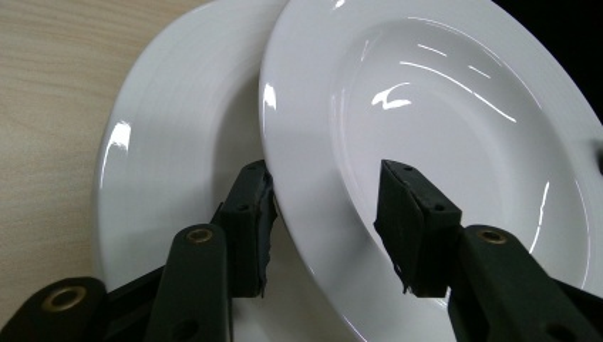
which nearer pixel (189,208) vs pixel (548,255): pixel (189,208)
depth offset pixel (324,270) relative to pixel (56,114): -3.3 centimeters
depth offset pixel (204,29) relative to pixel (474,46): -6.4 centimeters
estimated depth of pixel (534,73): 18.4 centimeters
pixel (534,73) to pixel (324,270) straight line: 18.9 centimeters
